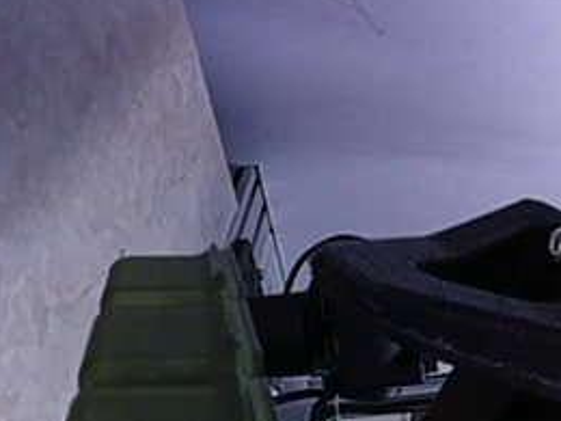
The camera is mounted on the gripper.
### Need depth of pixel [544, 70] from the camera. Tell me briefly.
Estimated at 67cm.

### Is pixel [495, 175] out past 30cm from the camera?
yes

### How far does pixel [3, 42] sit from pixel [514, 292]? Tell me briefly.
roughly 25cm

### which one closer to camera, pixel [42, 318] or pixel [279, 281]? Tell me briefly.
The nearer one is pixel [42, 318].

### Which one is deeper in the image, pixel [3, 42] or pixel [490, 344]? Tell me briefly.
Pixel [3, 42] is more distant.

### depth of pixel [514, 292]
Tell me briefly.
About 14cm from the camera.

